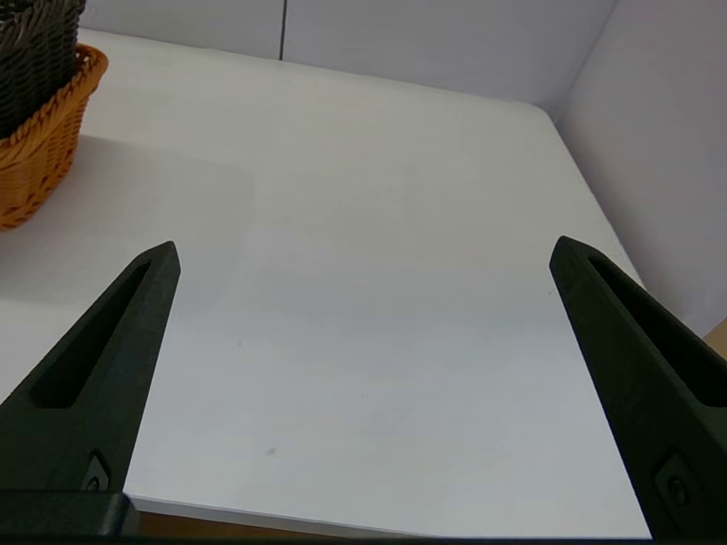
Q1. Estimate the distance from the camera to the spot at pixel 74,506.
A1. Approx. 5.7 centimetres

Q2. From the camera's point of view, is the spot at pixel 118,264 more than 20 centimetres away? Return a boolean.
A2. True

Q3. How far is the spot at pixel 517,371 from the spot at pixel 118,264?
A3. Approx. 29.1 centimetres

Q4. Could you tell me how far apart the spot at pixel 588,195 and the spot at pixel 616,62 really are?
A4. Approx. 19.1 centimetres

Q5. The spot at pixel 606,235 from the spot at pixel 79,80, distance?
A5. Approx. 48.6 centimetres

